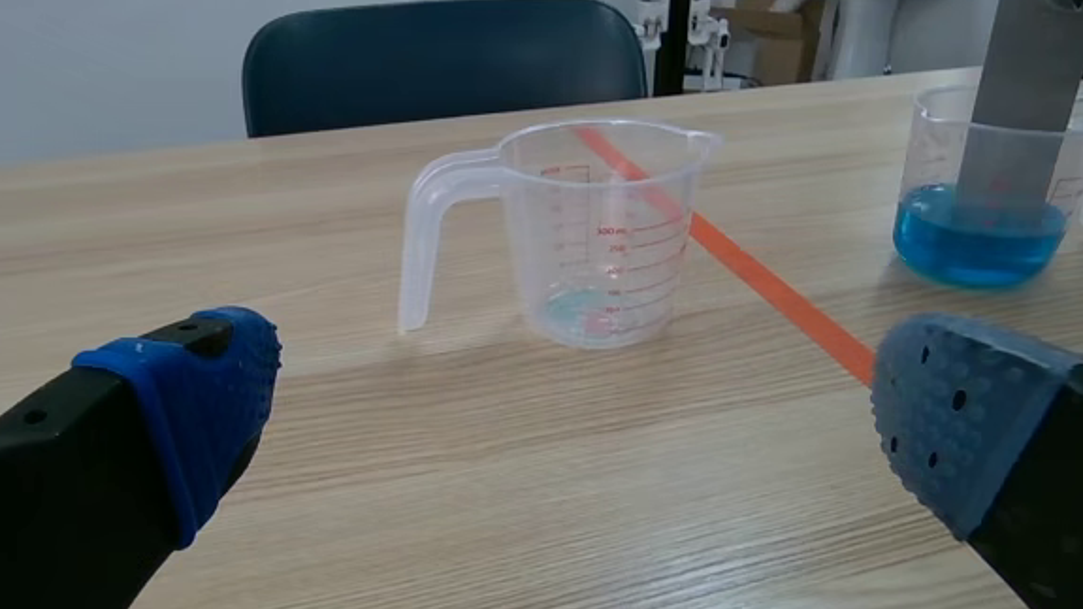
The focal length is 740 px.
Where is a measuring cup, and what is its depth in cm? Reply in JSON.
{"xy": [598, 191], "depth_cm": 28.6}
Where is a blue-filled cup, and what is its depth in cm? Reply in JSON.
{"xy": [986, 213], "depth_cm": 35.9}
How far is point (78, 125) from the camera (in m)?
1.59
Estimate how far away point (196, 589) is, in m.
0.23
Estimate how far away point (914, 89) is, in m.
0.73
